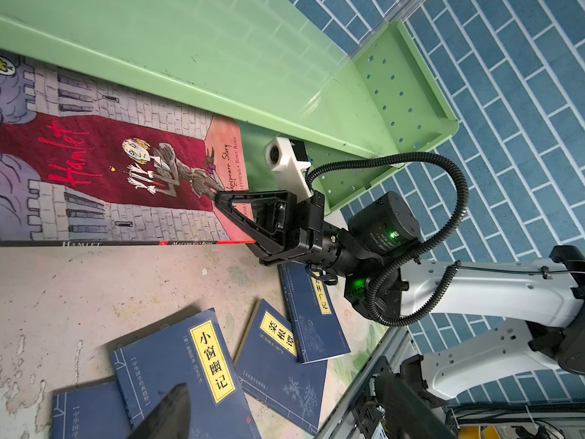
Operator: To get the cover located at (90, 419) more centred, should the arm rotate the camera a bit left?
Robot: Yes.
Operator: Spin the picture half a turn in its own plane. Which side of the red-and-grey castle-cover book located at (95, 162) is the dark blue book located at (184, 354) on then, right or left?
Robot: Left.
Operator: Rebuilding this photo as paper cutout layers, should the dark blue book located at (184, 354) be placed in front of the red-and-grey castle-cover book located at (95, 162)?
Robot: No.
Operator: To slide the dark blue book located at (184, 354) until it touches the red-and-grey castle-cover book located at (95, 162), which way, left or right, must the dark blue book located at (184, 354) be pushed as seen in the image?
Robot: Left.
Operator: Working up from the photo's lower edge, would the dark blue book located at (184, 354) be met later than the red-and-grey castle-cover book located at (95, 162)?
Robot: No.
